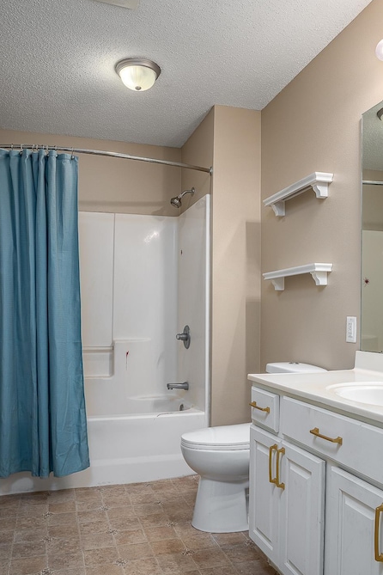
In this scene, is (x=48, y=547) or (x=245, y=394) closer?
(x=48, y=547)

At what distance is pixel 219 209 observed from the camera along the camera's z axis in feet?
10.5

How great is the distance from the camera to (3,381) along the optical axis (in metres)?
2.72

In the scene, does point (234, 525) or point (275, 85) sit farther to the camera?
point (275, 85)

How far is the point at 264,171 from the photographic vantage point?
3.22 metres

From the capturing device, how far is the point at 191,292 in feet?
11.8

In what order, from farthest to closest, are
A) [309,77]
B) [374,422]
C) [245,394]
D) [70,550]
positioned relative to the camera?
[245,394] > [309,77] > [70,550] > [374,422]

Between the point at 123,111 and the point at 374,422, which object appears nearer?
the point at 374,422

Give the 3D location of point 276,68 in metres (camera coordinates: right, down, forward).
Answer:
(0.46, -1.17, 2.74)

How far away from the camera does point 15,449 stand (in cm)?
276

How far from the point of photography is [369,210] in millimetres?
2080

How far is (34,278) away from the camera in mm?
2838

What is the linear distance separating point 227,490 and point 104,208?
8.15 ft

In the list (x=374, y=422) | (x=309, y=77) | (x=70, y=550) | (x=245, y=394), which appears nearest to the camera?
(x=374, y=422)

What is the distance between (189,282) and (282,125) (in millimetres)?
1285

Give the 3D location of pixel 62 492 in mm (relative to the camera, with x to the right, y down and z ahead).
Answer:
(-780, 1234, 2882)

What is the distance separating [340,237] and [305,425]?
3.54 feet

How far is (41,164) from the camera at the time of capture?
114 inches

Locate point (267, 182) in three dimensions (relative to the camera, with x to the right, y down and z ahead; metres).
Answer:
(0.48, -0.66, 3.16)

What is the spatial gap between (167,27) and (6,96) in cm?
129

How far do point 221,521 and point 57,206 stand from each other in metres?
1.93

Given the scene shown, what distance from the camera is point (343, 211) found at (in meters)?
2.30

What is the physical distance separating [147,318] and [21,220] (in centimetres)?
143
